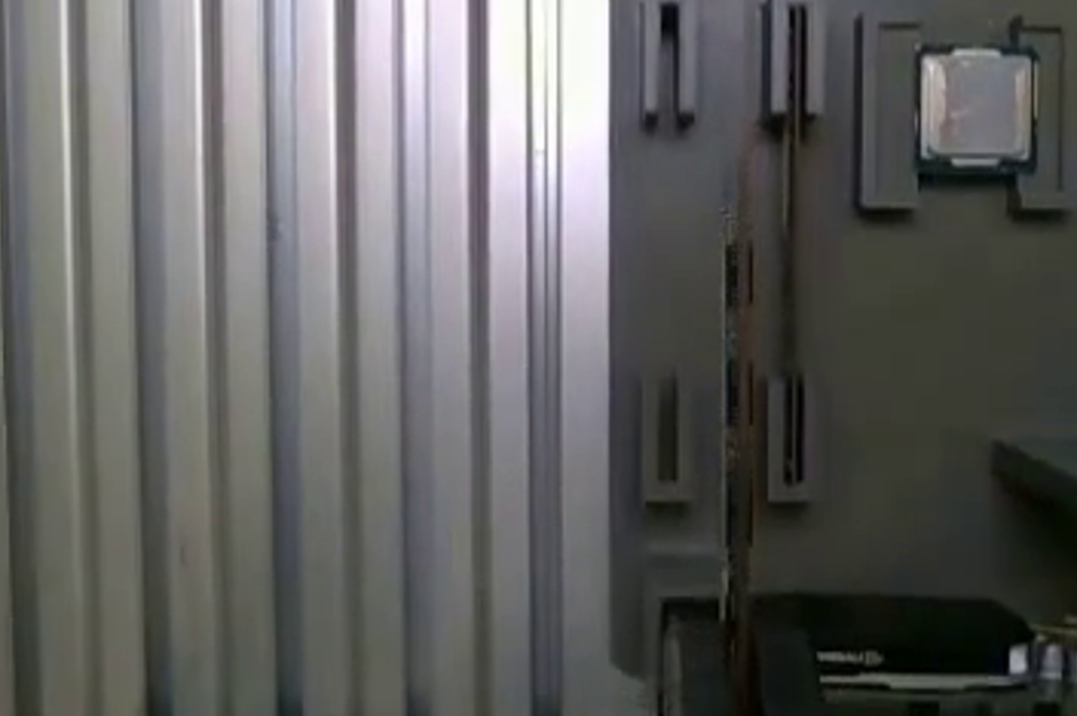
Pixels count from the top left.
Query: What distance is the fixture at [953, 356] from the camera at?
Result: 14.1 inches
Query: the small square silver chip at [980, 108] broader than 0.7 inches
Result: yes
